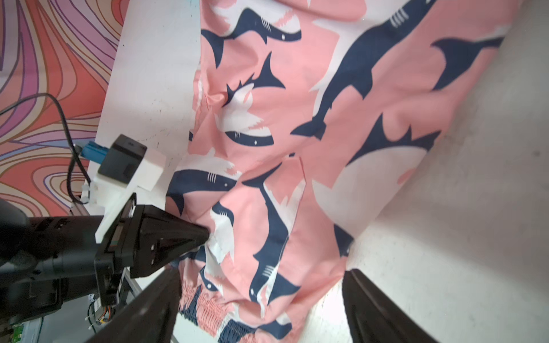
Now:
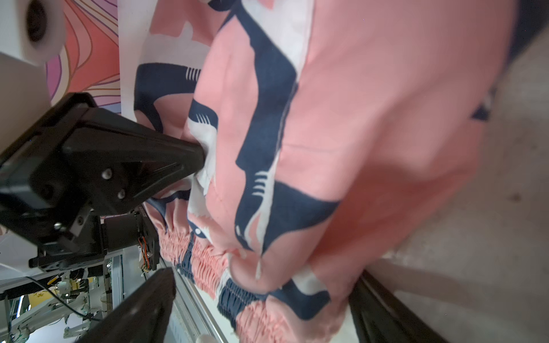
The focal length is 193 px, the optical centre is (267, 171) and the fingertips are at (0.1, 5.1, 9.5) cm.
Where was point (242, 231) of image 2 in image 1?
[256, 292]
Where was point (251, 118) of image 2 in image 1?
[265, 240]
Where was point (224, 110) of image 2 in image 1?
[244, 223]
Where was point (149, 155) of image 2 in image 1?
[180, 234]
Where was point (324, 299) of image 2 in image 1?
[289, 328]
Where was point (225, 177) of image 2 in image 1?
[242, 259]
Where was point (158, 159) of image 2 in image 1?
[184, 237]
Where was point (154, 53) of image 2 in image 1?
[188, 163]
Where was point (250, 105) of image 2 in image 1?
[265, 232]
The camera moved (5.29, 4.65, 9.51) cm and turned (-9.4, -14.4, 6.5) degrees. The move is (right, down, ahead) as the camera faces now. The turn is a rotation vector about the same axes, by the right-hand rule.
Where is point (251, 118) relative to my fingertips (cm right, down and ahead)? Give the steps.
In image 1: (265, 240)
Lens distortion: small, but non-square pixels can throw off triangulation
Depth ≈ 8.0 cm
Right of the camera = (x - centre x) × depth / focal length = (251 - 267) × 8.0 / 193 = -0.7 cm
Down from the camera = (y - centre y) × depth / focal length = (118 - 171) × 8.0 / 193 = -2.2 cm
From the fingertips = (right, down, depth) - fingertips = (-0.7, -2.2, 8.0) - (0.1, 5.1, 9.5) = (-0.8, -7.3, -1.5) cm
Would closing now pinch that exact spot? no
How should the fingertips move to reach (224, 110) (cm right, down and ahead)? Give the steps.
In image 1: (244, 223)
Lens distortion: small, but non-square pixels can throw off triangulation
Depth ≈ 9.7 cm
Right of the camera ≈ -2.2 cm
Down from the camera ≈ -2.9 cm
From the fingertips = (right, down, depth) - fingertips = (-2.2, -2.9, 9.7) - (0.1, 5.1, 9.5) = (-2.3, -8.0, 0.2) cm
Would closing now pinch that exact spot? no
